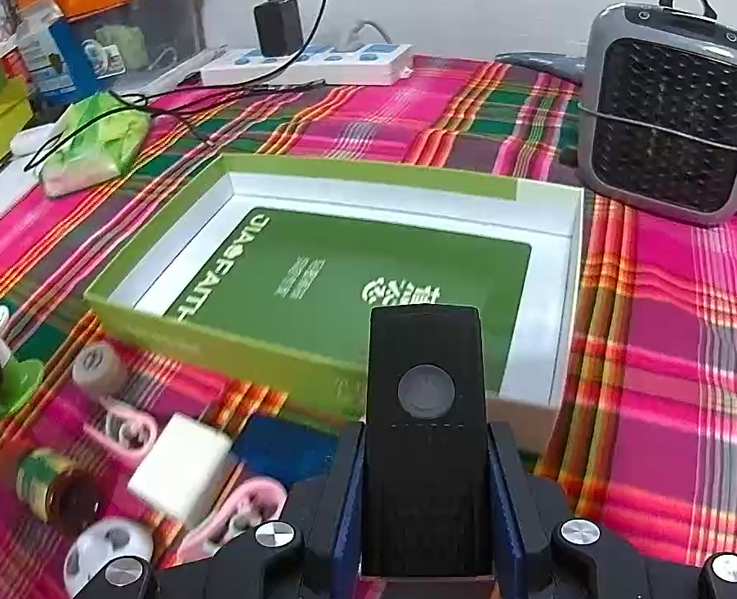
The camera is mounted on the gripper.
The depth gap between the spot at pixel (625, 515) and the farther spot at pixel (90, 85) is 47.1 centimeters.
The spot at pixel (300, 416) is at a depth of 21.5 centimeters.
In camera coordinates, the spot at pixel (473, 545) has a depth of 9.4 centimeters.
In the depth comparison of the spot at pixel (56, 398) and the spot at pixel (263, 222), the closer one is the spot at pixel (56, 398).
